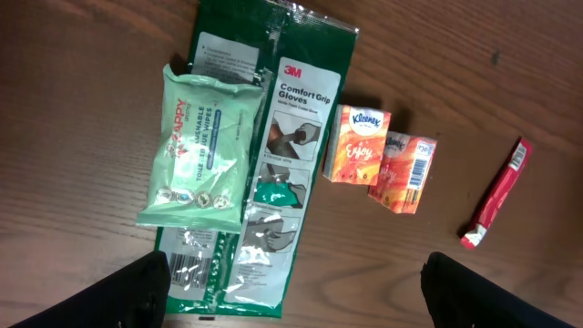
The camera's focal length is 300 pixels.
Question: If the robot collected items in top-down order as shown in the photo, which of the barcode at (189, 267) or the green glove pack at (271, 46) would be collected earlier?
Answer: The green glove pack.

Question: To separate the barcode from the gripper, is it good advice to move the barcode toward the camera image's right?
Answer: No.

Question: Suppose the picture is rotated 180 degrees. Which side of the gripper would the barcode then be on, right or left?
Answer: Right.

